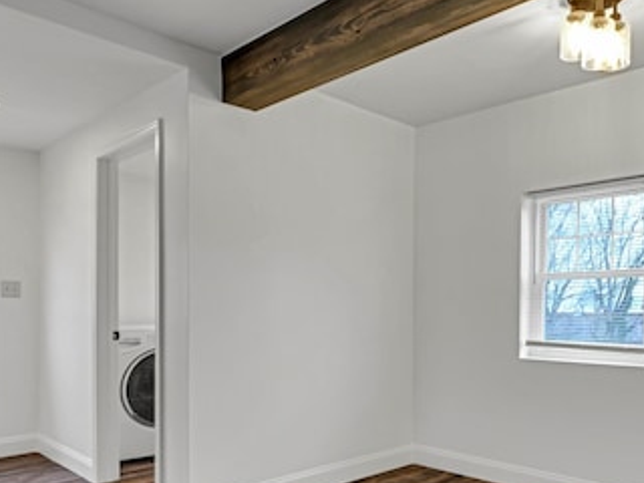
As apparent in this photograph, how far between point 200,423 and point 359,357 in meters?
1.22

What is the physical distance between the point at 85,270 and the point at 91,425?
1.03 meters

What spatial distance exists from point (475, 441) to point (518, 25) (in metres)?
2.55

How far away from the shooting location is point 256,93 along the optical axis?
3.26 metres

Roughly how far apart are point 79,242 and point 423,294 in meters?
2.42

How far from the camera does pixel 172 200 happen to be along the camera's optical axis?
3.37 meters

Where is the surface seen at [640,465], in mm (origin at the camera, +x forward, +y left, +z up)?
(2963, -1738, -1220)

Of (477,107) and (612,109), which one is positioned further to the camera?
(477,107)

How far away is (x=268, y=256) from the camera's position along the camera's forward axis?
3545 millimetres

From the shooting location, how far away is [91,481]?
13.0 feet

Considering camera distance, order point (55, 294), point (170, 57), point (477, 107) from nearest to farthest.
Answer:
point (170, 57)
point (477, 107)
point (55, 294)

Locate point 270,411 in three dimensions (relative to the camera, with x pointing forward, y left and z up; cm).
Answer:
(345, 29, -100)

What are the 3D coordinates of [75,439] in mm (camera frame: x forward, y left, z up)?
(4291, 1701, -1406)

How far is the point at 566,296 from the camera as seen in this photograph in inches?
141

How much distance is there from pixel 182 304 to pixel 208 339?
0.22 m

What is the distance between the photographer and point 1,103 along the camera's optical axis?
13.2ft

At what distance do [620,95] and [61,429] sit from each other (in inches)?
172

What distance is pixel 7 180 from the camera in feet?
16.6

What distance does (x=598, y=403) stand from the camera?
10.5 ft

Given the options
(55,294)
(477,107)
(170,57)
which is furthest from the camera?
(55,294)

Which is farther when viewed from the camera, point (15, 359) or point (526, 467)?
point (15, 359)

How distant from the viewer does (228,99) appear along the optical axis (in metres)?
3.41

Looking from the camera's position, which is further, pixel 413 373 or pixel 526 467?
pixel 413 373
